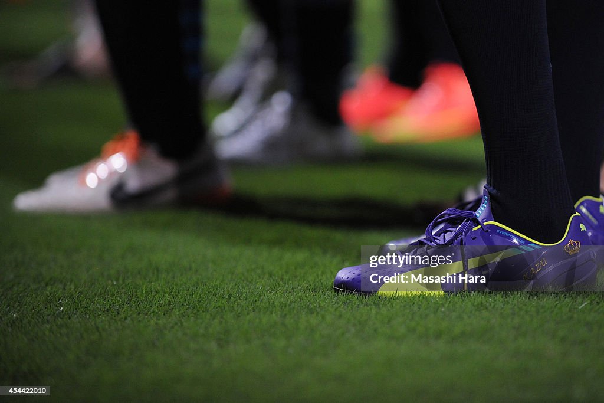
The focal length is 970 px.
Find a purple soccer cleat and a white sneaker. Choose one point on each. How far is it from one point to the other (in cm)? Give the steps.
Purple soccer cleat: pixel (476, 259), depth ≈ 85.5 cm
White sneaker: pixel (128, 181), depth ≈ 118.8 cm
Gap across the image ≈ 37.4 cm
Depth gap = 118.8 − 85.5 = 33.3 cm
Straight-line distance = √(gap across the image² + depth gap²) = √(37.4² + 33.3²) = 50.1 cm
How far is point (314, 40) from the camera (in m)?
1.554
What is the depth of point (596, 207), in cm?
90.1
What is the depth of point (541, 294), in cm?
85.8
